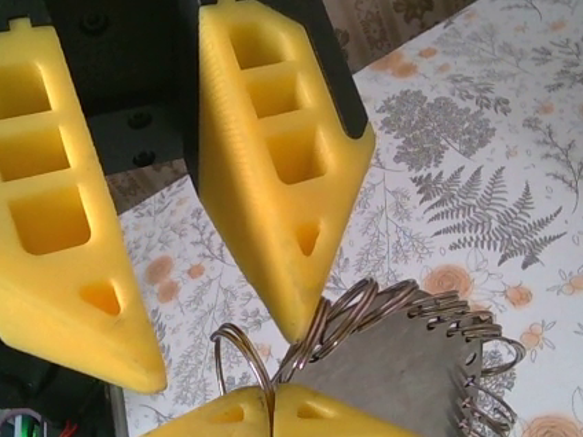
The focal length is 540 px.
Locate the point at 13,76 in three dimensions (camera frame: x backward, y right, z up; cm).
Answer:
(-9.1, -4.9, 2.5)

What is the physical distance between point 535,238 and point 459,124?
173mm

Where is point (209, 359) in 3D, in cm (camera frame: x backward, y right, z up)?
(-51.6, -7.9, -13.6)

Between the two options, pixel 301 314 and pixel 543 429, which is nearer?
pixel 301 314

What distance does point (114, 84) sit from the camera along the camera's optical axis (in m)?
0.133

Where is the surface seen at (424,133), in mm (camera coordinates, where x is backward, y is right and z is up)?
(-603, 147, 94)

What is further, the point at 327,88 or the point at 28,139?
the point at 327,88

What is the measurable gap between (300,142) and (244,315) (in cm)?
44.9

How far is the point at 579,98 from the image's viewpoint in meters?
0.549

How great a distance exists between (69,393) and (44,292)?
48.1 cm

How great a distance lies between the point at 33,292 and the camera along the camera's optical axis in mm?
79

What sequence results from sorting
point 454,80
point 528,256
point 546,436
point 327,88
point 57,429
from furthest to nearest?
point 454,80
point 57,429
point 528,256
point 546,436
point 327,88

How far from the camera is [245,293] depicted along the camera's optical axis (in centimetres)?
55.4

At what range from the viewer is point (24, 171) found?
0.090 meters

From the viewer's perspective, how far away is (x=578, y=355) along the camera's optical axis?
395 millimetres

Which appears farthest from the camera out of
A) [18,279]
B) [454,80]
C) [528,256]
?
[454,80]

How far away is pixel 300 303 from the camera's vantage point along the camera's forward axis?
0.093 metres

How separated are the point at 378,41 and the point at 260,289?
0.743 m

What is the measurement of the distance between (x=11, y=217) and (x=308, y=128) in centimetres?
5.5

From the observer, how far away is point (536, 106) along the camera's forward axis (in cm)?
56.5

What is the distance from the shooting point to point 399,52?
722 millimetres
